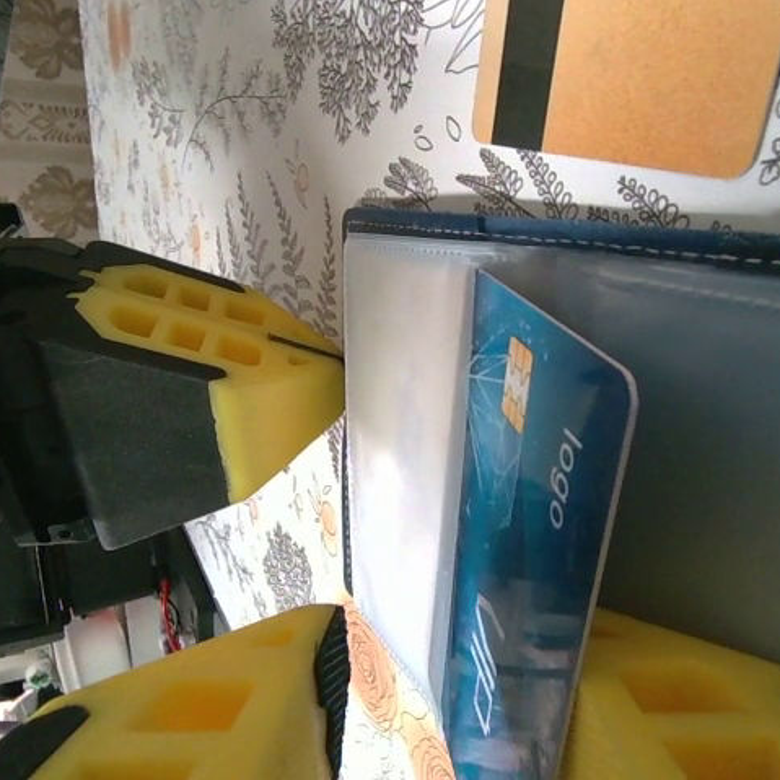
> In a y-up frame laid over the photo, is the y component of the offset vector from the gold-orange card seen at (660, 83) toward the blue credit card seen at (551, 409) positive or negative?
Negative.
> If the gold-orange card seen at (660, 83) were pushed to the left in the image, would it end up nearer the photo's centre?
Yes.
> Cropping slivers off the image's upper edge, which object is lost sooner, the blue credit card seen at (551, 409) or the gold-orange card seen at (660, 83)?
The gold-orange card.
